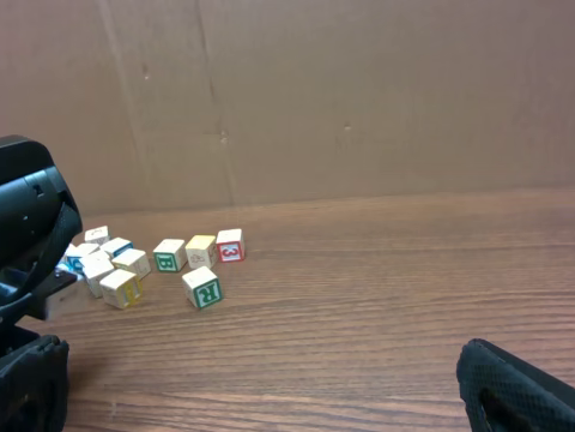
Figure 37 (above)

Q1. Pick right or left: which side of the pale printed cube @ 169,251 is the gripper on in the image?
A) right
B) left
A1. A

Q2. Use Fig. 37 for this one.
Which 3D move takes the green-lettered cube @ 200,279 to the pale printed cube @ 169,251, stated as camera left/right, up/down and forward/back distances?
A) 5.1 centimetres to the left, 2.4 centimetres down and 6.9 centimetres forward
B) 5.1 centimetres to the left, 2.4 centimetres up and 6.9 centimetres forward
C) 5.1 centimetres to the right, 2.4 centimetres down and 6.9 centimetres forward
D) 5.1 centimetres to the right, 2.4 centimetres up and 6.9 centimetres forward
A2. B

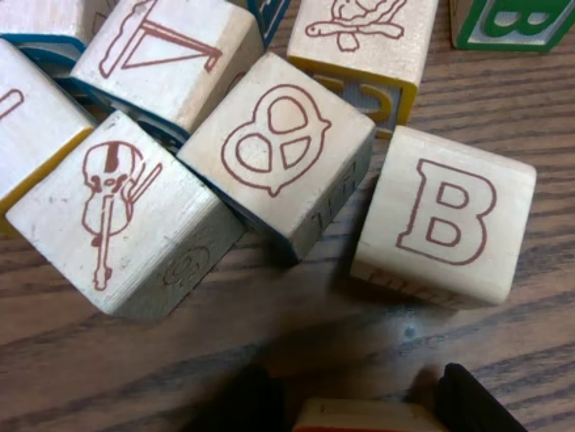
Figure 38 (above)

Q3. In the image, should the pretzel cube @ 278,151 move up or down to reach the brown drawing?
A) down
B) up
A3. B

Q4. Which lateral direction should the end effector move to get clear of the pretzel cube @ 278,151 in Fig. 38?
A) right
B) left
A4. A

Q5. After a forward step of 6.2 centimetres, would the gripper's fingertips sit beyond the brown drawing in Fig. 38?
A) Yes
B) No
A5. A

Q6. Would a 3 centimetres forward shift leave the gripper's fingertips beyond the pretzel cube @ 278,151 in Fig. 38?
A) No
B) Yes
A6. B

